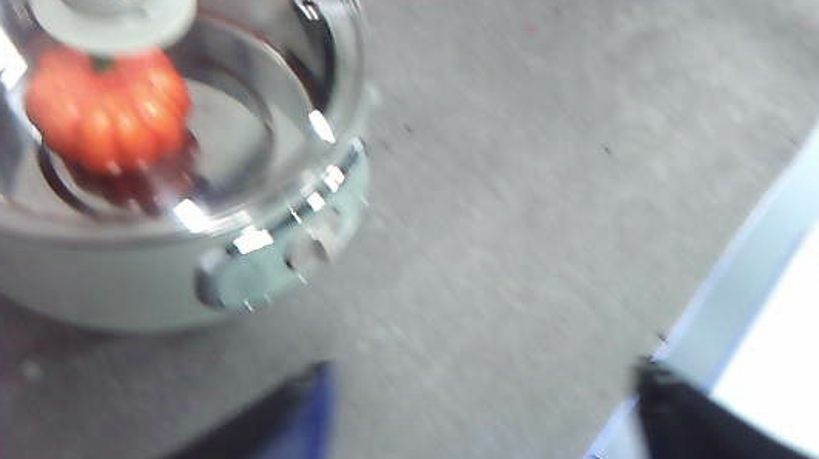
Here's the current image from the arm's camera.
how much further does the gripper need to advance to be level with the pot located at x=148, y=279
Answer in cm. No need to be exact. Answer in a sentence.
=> The forward offset of the pot located at x=148, y=279 from the gripper's fingertips along the gripper's axis is 20 cm.
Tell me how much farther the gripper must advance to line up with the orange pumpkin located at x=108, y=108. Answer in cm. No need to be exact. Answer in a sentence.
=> The forward offset of the orange pumpkin located at x=108, y=108 from the gripper's fingertips along the gripper's axis is 27 cm.
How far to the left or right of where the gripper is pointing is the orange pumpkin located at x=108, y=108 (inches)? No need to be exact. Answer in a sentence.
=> The lateral offset of the orange pumpkin located at x=108, y=108 from the gripper fingertips is 8 in to the left.
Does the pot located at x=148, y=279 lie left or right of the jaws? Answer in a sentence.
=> To bring the tool in line with the pot located at x=148, y=279, nudge it left.
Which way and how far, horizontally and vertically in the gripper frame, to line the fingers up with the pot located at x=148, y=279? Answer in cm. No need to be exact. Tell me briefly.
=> Shift 16 cm to the left and 7 cm down.
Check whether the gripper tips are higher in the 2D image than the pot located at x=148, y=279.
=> No.
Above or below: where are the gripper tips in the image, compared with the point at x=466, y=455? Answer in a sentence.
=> In the image, the gripper tips are above the point at x=466, y=455.
